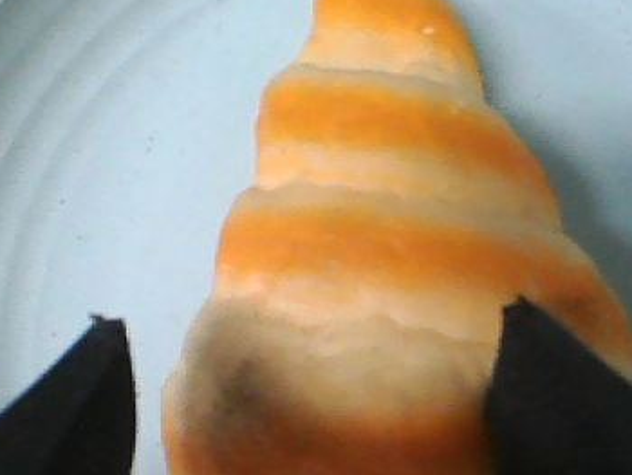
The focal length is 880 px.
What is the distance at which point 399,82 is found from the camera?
0.152m

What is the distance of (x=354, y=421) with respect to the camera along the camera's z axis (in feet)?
0.399

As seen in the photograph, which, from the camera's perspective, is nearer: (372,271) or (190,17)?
(372,271)

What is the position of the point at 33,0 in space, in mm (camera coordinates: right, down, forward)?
(-57, -47, 175)

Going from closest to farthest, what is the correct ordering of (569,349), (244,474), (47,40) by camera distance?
(569,349)
(244,474)
(47,40)

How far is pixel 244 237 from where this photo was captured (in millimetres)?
141

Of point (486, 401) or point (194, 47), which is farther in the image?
point (194, 47)

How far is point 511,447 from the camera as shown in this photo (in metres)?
0.110

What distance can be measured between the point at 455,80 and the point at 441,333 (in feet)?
0.166

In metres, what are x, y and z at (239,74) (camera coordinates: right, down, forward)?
(-0.017, -0.035, 0.188)

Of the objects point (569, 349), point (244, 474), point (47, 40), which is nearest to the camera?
point (569, 349)

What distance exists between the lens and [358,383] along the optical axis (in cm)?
12.5

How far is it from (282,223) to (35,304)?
6.6cm

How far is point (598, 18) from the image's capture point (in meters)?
0.178

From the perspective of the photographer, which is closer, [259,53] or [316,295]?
[316,295]

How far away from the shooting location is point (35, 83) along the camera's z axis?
0.587 feet

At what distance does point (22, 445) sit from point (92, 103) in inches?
4.42

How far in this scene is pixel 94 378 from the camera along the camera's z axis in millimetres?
97

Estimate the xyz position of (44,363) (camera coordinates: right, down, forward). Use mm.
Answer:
(-53, 24, 178)

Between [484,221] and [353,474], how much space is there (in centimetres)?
4.3

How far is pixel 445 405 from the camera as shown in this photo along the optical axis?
12.2 cm
